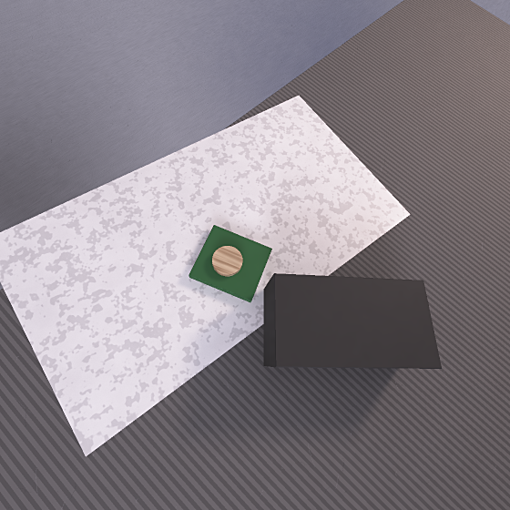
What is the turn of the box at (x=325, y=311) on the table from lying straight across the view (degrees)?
1
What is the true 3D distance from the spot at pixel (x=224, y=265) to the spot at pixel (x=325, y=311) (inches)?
5.4
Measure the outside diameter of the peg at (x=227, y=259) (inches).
1.5
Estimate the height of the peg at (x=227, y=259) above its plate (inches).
0.3
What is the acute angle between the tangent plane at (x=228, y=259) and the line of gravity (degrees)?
90
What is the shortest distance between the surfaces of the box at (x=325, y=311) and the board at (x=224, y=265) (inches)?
0.4
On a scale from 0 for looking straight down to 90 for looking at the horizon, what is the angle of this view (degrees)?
22
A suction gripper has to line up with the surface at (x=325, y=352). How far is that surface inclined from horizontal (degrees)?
0
